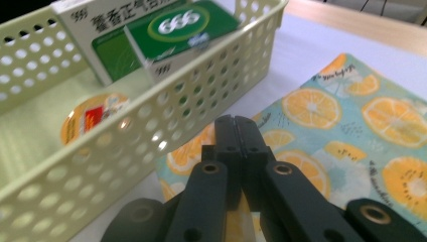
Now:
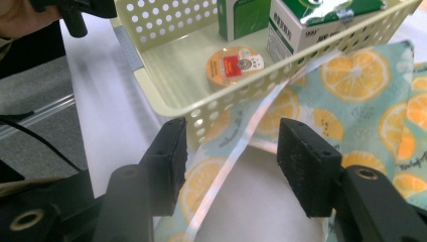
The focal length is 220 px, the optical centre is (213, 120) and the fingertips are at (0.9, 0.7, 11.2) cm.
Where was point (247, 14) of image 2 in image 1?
[118, 52]
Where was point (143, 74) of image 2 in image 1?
out of view
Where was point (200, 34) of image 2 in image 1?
[75, 82]
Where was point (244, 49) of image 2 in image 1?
[112, 96]
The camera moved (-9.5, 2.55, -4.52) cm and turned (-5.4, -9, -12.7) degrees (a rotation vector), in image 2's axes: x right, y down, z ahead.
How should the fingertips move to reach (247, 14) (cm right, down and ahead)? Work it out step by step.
Match in image 1: (118, 52)
Lens distortion: small
Corrected for the turn = (118, 52) rotated by (5.4, 9, 12.7) degrees = (173, 17)
Shift in x = 173 - 247 = -74 px
Pixels from centre = 173 - 213 = -40 px
Depth = (focal length * move right - pixels from centre * move ahead) / shift = (220 * (-9.5) - (-40) * (-4.52)) / (-74) = (-2090 - 180.8) / (-74) = -2270.8 / (-74) = 30.7 cm
Right of the camera = (x - centre x) * depth / focal length = (247 - 213) * 30.7 / 220 = 4.7 cm
Down from the camera = (y - centre y) * depth / focal length = (14 - 120) * 30.7 / 220 = -14.8 cm
From the fingertips = (right, down, depth) - fingertips = (4.7, -14.8, 30.7) - (0.9, 0.7, 11.2) = (3.8, -15.5, 19.5) cm
Between the fingers? no
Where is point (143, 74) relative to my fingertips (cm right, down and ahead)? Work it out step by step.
Match in image 1: out of view, so can't triangulate
Estimated depth ≈ 18.4 cm
Right of the camera = (x - centre x) * depth / focal length = (143 - 213) * 18.4 / 220 = -5.9 cm
Down from the camera = (y - centre y) * depth / focal length = (74 - 120) * 18.4 / 220 = -3.8 cm
From the fingertips = (right, down, depth) - fingertips = (-5.9, -3.8, 18.4) - (0.9, 0.7, 11.2) = (-6.8, -4.5, 7.2) cm
Between the fingers? no
